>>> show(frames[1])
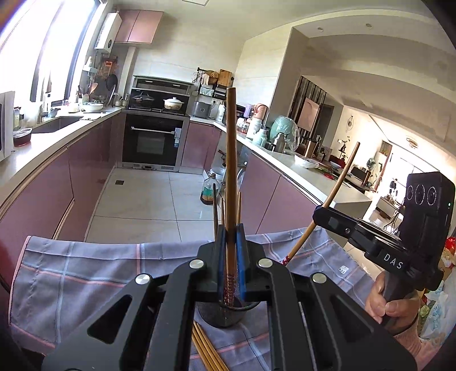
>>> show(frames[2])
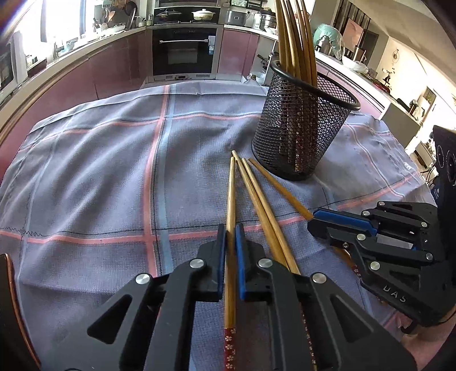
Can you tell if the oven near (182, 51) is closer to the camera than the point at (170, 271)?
No.

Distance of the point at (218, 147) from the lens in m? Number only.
0.18

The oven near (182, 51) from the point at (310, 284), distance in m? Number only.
2.36

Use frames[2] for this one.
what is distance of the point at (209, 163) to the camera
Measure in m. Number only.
0.16

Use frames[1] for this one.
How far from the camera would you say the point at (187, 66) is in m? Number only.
2.20

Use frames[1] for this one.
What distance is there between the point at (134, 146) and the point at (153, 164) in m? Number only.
0.38

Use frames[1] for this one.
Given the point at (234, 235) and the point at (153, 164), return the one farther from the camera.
point at (153, 164)

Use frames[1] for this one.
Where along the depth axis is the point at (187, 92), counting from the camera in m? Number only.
2.32

